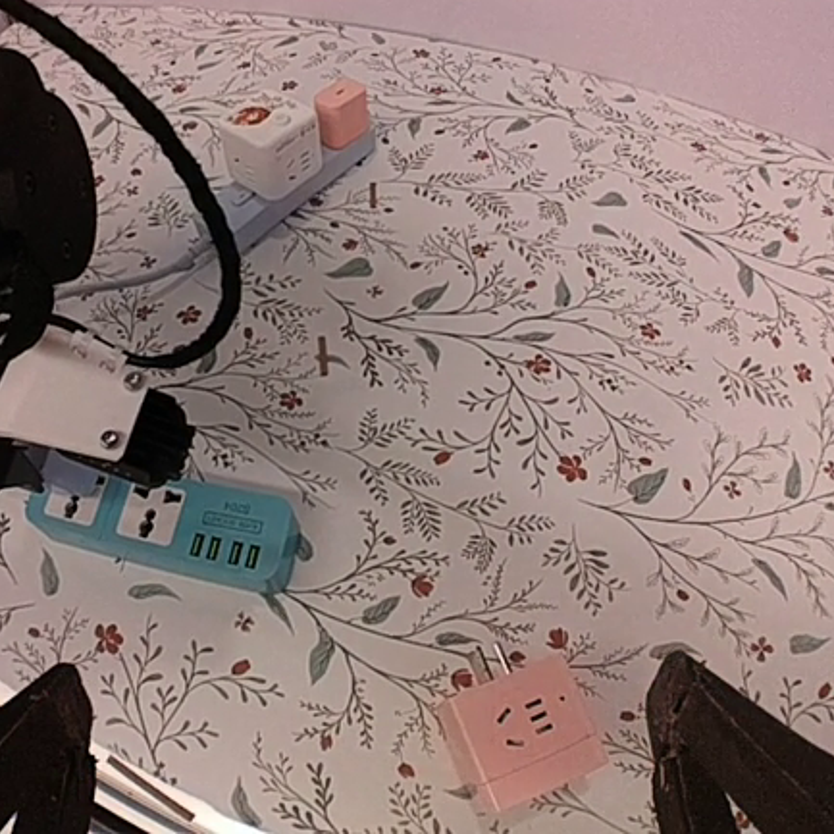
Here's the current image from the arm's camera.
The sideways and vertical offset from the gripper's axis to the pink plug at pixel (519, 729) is 68 millimeters right and 161 millimeters down.
